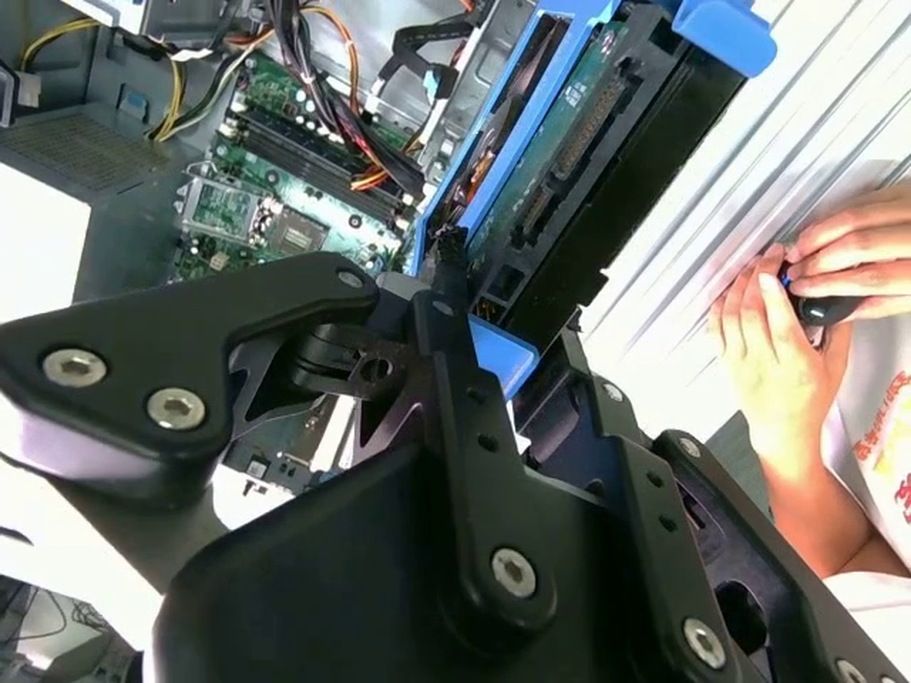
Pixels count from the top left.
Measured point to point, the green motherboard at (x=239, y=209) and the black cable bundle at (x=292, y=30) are 17.3 cm apart.
